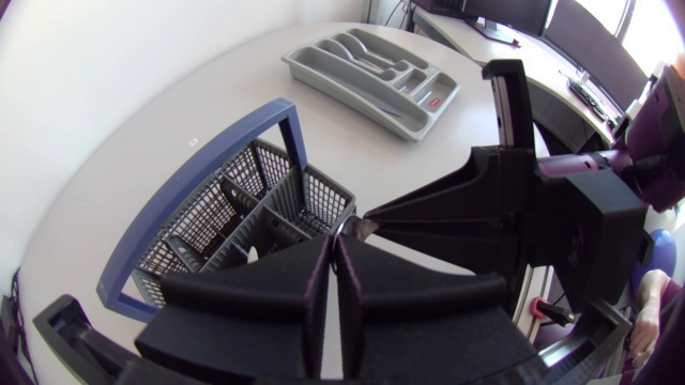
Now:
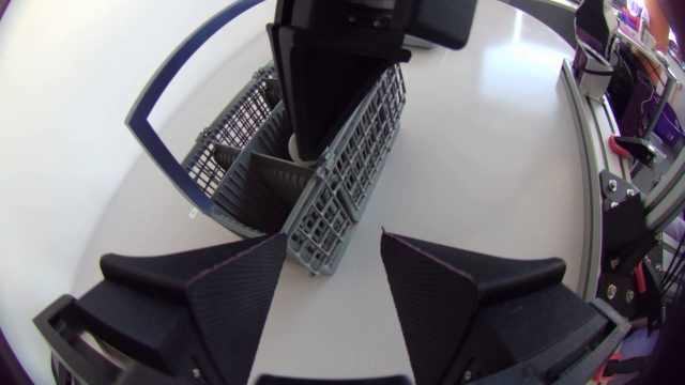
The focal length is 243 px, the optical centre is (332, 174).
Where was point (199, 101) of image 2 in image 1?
[166, 107]
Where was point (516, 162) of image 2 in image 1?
hidden
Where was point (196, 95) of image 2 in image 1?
[165, 97]
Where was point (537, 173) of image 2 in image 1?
hidden
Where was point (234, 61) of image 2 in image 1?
[213, 68]
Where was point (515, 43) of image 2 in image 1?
hidden
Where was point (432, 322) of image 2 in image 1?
on the gripper
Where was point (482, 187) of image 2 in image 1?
hidden
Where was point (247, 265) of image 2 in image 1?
on the gripper
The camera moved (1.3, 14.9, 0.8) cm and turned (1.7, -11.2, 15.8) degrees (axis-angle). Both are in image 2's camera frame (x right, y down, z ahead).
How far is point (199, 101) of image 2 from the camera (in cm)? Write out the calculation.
Match in image 1: (166, 107)
Lens distortion: too large to triangulate
Estimated depth ≈ 55.8 cm
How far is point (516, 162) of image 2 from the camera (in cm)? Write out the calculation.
Match in image 1: hidden, so can't triangulate
Estimated depth ≈ 23.3 cm
